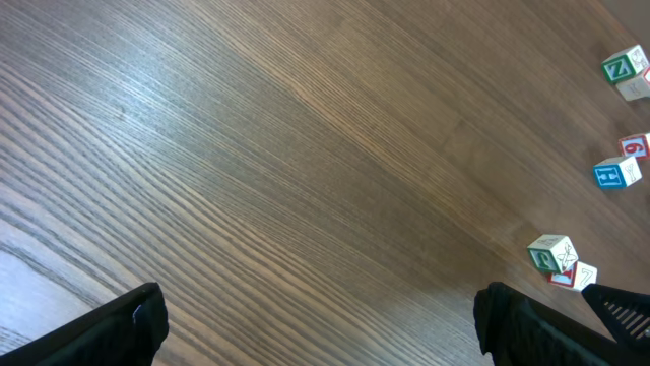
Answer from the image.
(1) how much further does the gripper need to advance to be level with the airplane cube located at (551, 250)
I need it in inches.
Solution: 8.2 inches.
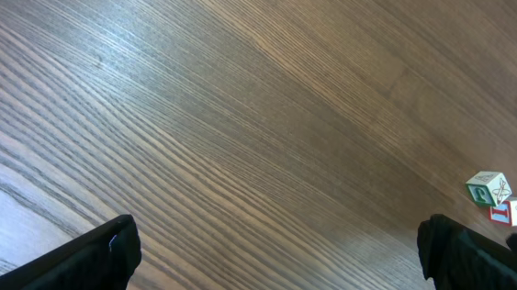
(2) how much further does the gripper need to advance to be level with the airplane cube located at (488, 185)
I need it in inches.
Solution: 8.2 inches.
